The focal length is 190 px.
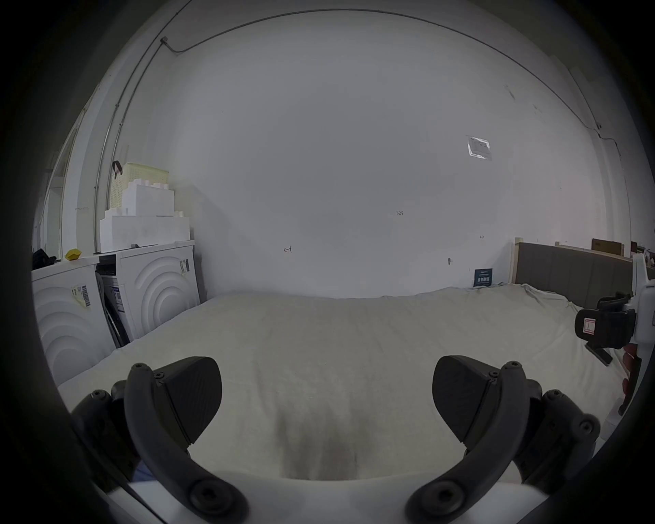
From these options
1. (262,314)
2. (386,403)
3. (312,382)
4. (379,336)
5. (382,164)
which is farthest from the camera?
(382,164)

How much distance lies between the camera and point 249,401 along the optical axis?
0.32m

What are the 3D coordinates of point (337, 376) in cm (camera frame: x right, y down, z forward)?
(2.2, 27.3, 41.2)

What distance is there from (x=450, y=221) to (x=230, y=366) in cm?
127.1

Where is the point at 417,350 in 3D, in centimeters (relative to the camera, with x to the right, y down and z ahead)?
(26.0, 25.6, 48.9)

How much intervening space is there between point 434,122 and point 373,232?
870 mm

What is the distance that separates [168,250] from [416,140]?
1.52 metres

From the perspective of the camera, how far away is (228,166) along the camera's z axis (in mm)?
1015

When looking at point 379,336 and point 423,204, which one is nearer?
point 379,336

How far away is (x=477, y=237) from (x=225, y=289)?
1.67 meters

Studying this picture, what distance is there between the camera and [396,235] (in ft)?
3.40

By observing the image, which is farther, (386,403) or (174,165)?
(174,165)

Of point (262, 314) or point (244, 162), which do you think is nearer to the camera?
point (262, 314)

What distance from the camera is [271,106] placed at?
93.9 centimetres

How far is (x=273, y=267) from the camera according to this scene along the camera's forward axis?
1094 millimetres

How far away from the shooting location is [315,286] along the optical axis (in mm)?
1096

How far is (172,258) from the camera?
31.76 inches

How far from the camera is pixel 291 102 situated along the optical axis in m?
0.93

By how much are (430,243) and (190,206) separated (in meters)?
1.56

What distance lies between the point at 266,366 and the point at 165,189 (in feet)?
3.45

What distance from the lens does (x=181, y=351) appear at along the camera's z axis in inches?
17.49

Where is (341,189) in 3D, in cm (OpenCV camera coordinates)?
(7.3, -40.5, 101.1)

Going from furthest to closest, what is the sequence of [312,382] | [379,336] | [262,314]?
[262,314]
[379,336]
[312,382]
